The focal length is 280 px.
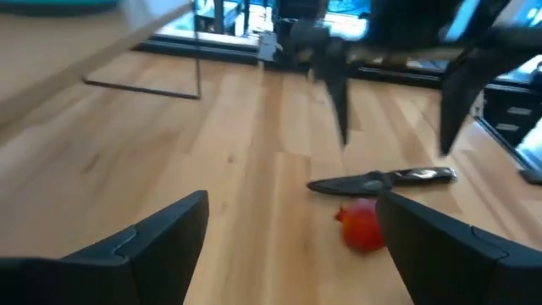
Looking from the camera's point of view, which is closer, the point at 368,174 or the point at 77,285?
the point at 77,285

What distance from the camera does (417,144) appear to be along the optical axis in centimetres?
41.8

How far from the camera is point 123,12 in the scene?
0.939ft

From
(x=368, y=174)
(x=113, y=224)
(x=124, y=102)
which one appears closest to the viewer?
(x=113, y=224)

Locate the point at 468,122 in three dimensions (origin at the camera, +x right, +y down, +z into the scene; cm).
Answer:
(35.6, -6.0, 49.4)

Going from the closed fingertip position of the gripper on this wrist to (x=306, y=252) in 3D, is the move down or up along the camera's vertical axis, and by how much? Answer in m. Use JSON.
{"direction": "down", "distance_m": 0.070}

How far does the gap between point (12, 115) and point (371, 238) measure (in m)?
0.261

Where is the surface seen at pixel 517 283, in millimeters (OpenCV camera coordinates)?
(48, 25, 53)

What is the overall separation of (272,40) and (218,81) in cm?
15.7

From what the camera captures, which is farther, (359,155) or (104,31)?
(359,155)

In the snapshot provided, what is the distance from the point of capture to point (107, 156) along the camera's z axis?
0.326 metres

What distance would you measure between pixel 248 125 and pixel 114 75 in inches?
10.99

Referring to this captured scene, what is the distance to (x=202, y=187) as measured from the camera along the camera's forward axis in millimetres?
303

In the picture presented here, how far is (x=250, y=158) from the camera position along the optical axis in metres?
0.350

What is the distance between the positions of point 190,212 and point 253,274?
168 mm

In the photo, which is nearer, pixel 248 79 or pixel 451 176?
pixel 451 176

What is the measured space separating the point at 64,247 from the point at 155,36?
53.1 centimetres

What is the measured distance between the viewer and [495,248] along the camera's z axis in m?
0.062

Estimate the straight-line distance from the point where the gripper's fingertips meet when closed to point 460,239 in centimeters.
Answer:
5.6

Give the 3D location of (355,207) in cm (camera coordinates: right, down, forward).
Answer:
(7.7, 4.8, 25.6)

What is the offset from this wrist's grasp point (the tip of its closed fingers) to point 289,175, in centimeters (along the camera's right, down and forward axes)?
(1.0, 0.5, 22.3)

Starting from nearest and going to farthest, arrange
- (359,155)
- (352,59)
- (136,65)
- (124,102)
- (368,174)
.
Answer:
1. (352,59)
2. (368,174)
3. (359,155)
4. (124,102)
5. (136,65)

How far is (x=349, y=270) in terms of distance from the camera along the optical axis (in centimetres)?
24.3

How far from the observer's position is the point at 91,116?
0.385 m

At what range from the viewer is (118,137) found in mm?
356

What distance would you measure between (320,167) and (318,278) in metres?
0.150

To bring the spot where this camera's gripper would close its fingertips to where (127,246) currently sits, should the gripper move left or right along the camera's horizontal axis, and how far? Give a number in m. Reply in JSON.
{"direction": "left", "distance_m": 0.043}
